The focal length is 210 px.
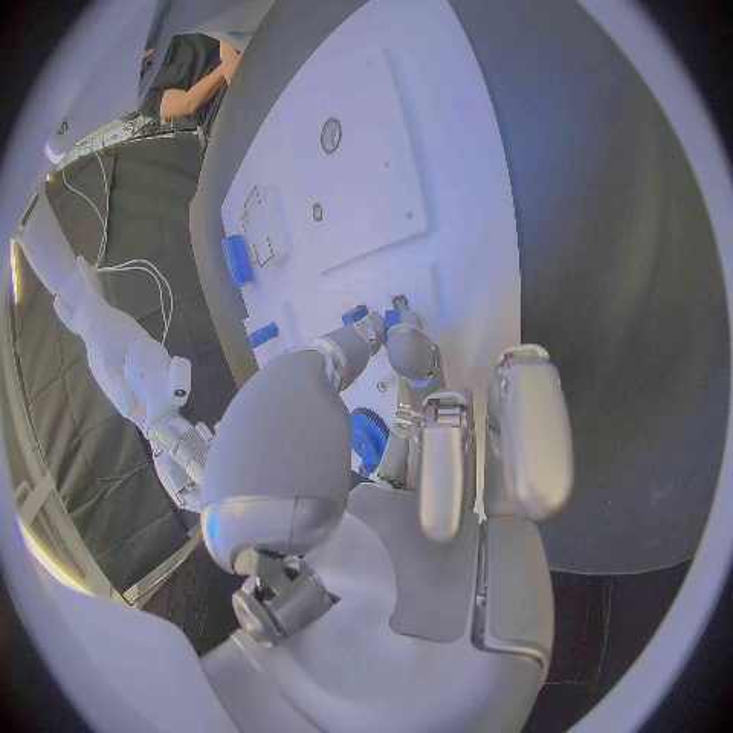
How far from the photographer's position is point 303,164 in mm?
148

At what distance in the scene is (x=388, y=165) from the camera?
0.112 meters

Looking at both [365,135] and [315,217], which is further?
[315,217]

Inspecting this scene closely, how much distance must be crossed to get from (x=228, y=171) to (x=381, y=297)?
12.98 inches

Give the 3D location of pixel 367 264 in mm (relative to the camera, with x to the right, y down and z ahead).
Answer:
(-2, -64, 154)

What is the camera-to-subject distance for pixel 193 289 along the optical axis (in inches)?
34.63

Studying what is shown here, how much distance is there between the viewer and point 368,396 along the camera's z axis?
0.212 meters

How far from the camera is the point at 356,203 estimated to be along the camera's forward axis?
0.136 m

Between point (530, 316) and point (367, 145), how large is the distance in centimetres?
14.1

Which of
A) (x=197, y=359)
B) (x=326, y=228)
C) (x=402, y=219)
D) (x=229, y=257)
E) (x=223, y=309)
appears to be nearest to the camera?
(x=402, y=219)

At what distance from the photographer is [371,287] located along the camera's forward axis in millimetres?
158

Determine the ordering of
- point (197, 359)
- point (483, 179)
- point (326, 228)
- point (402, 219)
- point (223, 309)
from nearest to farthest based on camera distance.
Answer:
point (483, 179) < point (402, 219) < point (326, 228) < point (223, 309) < point (197, 359)

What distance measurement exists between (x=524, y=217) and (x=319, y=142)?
0.159 metres

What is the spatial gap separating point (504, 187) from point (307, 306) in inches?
7.66

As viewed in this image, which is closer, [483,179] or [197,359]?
[483,179]

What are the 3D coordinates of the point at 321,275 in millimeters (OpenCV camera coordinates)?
(-46, -71, 187)

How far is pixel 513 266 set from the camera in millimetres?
99

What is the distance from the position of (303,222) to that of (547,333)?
211 mm

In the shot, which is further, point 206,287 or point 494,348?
point 206,287

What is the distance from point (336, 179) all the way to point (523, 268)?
14.1cm

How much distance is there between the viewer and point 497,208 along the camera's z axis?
0.092 meters

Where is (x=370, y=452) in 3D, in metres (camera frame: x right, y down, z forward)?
(0.000, 0.074, 0.220)

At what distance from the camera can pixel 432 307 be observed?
0.135 metres
